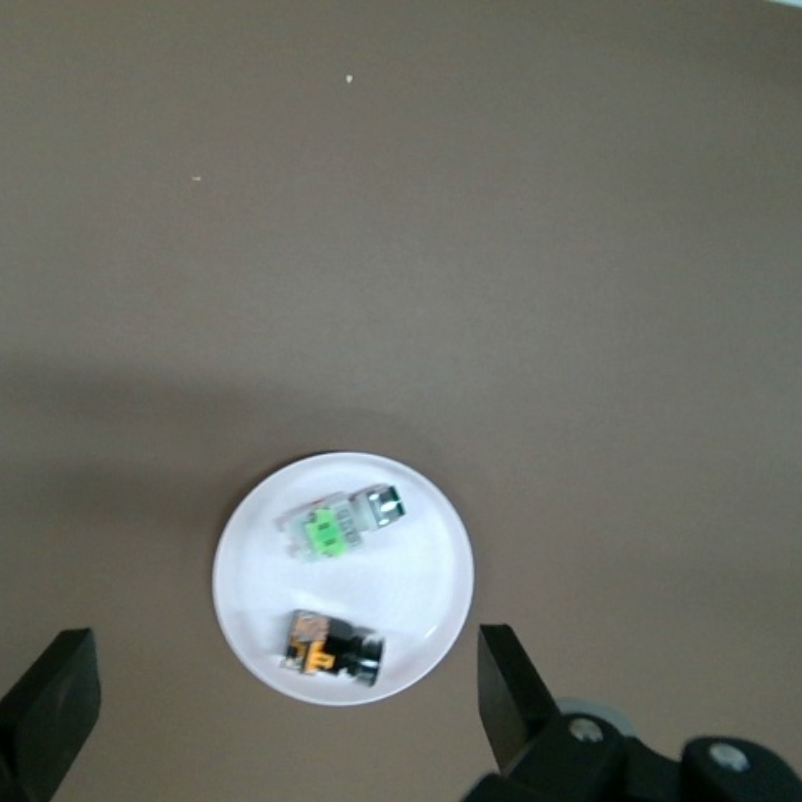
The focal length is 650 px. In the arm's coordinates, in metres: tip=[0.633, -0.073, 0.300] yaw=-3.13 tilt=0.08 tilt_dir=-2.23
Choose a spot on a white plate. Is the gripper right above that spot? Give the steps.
White plate: at (405, 585)
Spot straight below the gripper: (289, 467)
Error right in the picture ≈ 0.084 m
Error up in the picture ≈ -0.092 m
Picture right, in the arm's axes = (cos(yaw), sin(yaw)) = (cos(-3.13), sin(-3.13)) = (-1.000, -0.012)
Picture up, in the arm's axes = (-sin(yaw), cos(yaw)) = (0.012, -1.000)
Move = error right × picture right + error up × picture up = 0.084 × (-1.000, -0.012) + (-0.092) × (0.012, -1.000) = (-0.085, 0.091) m
New position = tip + move = (0.633, -0.073) + (-0.085, 0.091) = (0.548, 0.018) m
Distance to move = √((-0.085)² + 0.091²) = 0.125 m
Lined up (within 0.02 m)? 0.125 ≥ 0.02, so no
